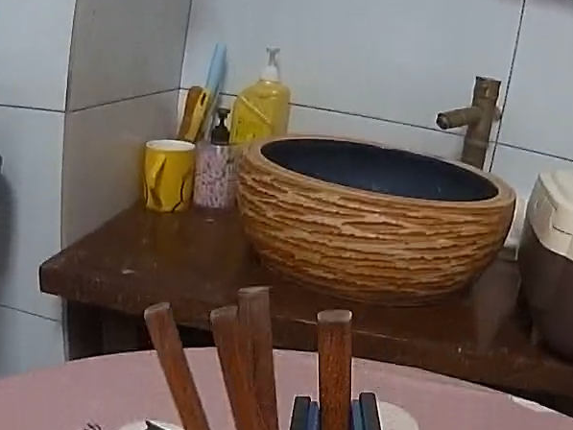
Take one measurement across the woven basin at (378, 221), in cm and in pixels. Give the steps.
Real span ~ 33.6 cm
Edges: (236, 199), (497, 255)
Span in pixels = sqrt((497 - 236)**2 + (255 - 199)**2) = 267 px
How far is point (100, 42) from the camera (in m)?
0.708
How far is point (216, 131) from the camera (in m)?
0.925
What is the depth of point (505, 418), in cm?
52.2
